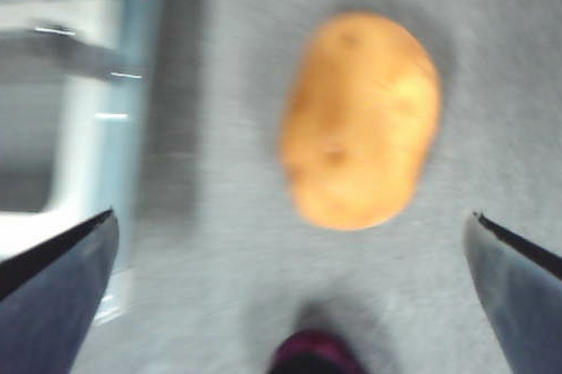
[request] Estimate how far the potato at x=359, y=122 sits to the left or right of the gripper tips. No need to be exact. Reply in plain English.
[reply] For the fingers to line up with the potato at x=359, y=122, the hand should shift 2 cm to the right.
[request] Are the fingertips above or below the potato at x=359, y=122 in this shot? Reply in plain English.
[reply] In the shot, the fingertips are below the potato at x=359, y=122.
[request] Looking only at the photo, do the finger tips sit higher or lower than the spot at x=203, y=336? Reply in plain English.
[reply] The finger tips are higher in the photo.
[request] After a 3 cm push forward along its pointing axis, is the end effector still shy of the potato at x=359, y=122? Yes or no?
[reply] Yes
